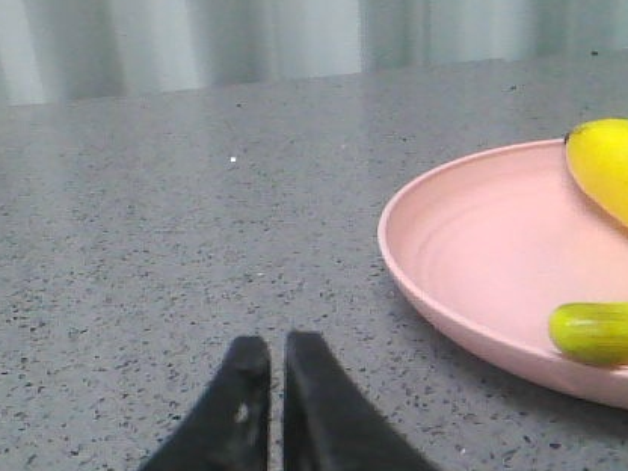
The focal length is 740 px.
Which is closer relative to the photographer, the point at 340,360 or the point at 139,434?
the point at 139,434

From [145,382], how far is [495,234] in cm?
17.3

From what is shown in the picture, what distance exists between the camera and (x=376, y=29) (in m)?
0.674

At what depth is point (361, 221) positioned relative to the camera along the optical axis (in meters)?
0.387

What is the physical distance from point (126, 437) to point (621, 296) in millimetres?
192

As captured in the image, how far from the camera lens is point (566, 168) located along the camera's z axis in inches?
14.86

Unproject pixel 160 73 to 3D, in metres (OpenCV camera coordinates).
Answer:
(-0.144, -0.153, 0.691)

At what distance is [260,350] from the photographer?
11.0 cm

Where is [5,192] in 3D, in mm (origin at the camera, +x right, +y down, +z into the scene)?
(-198, -28, 469)

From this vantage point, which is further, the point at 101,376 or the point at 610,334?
the point at 101,376

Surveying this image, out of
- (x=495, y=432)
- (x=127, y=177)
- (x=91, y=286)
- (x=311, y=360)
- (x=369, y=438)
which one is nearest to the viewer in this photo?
(x=369, y=438)

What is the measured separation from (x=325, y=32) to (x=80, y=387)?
18.95 inches

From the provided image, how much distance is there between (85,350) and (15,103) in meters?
0.470

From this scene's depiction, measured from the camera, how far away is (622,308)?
8.66 inches

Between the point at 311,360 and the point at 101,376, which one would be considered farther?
the point at 101,376

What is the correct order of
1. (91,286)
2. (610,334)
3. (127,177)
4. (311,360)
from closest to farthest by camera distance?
(311,360)
(610,334)
(91,286)
(127,177)

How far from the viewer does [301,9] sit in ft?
2.210

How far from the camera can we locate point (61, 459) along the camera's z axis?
0.237 m

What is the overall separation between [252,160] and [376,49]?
25.0 cm

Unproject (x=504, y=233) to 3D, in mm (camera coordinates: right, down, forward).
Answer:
(88, -1, 350)

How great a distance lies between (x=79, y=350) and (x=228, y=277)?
0.252 ft

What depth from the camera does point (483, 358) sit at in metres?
0.249

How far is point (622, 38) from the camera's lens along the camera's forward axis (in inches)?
27.05
